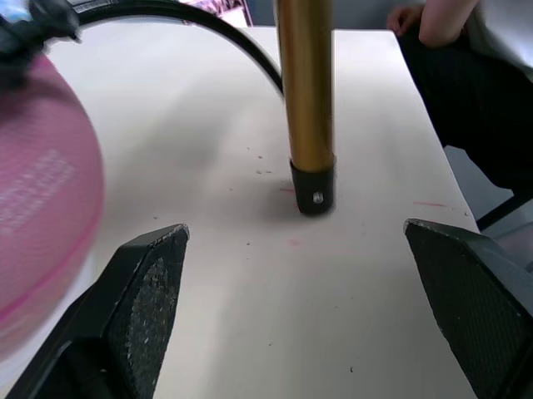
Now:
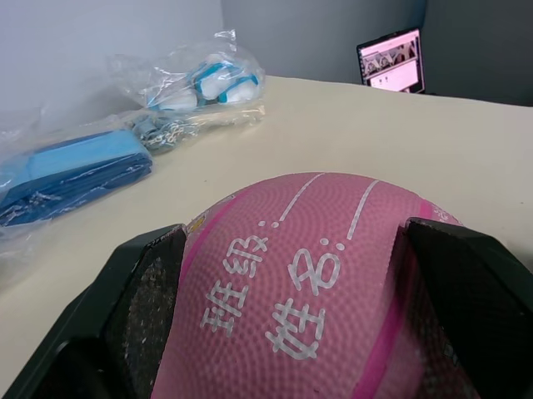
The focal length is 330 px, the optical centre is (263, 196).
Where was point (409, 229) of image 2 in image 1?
on the gripper
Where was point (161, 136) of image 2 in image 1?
out of view
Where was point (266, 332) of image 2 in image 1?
out of view
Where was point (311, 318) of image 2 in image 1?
out of view
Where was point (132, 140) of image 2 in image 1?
out of view
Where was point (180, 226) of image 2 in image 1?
on the gripper
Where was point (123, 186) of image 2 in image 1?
out of view
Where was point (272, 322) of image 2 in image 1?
out of view
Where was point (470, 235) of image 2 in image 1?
on the gripper
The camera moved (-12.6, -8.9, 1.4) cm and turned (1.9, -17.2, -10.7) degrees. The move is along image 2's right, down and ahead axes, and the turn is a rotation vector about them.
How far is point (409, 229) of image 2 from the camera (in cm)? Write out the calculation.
Match in image 1: it moves with the camera, so can't triangulate
Depth by eye ≈ 9.3 cm
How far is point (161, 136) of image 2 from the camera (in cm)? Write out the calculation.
Match in image 1: out of view, so can't triangulate
Depth by eye ≈ 44.6 cm
